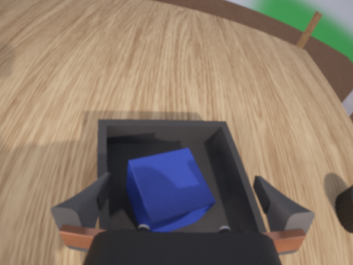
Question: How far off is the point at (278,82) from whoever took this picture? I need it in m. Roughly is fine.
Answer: 0.37 metres, roughly.

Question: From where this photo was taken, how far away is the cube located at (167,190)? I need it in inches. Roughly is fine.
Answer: About 5 inches from the camera.

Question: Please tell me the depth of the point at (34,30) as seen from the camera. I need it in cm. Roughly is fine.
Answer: About 31 centimetres.

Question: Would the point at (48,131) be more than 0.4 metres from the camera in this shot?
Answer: Nope.

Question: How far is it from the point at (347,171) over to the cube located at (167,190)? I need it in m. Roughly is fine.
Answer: Close to 0.29 metres.

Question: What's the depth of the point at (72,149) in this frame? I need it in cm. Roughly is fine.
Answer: 19 centimetres from the camera.

